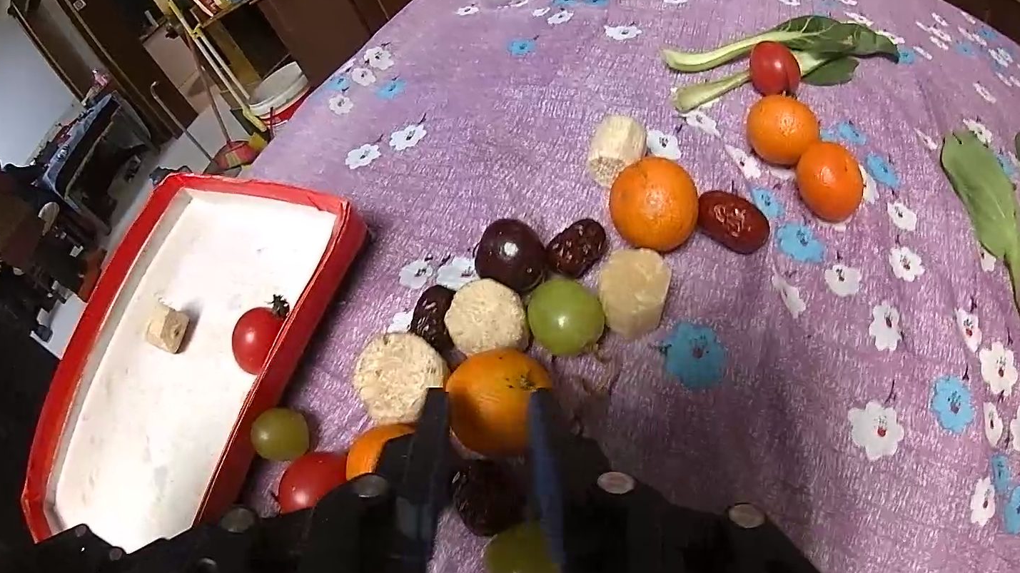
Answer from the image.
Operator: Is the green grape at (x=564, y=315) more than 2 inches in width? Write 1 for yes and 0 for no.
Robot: 0
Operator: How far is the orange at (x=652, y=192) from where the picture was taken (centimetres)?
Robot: ~14.8 centimetres
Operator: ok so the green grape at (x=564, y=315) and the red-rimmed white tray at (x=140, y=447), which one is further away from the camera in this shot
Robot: the red-rimmed white tray
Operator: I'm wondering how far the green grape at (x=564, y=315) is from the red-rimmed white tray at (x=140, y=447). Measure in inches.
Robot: ~9.8 inches
